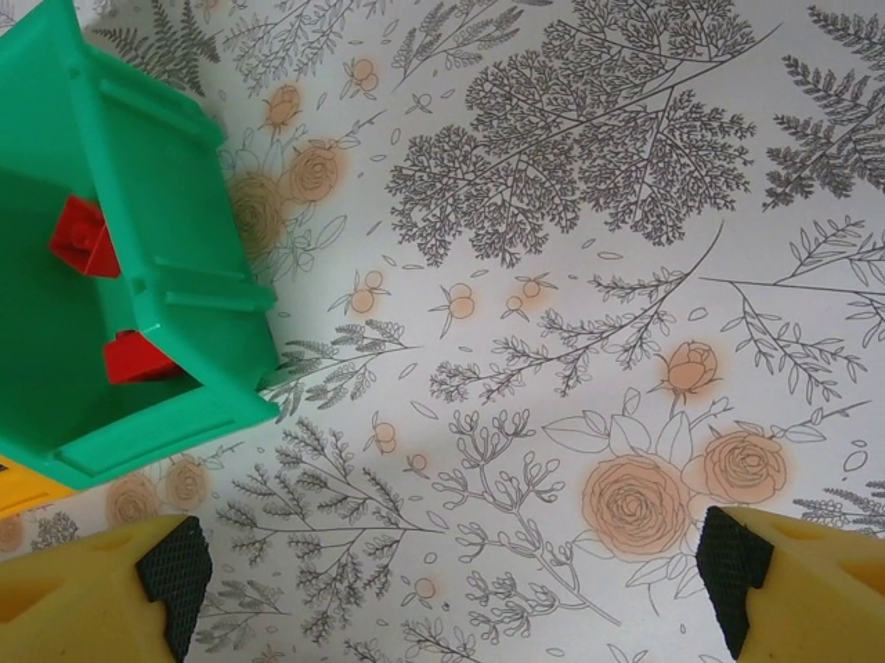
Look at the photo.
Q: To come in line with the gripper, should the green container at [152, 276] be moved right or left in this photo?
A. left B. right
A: B
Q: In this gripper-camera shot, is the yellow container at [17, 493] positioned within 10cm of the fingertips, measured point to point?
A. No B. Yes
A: A
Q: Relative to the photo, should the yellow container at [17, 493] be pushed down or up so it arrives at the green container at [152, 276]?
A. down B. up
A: B
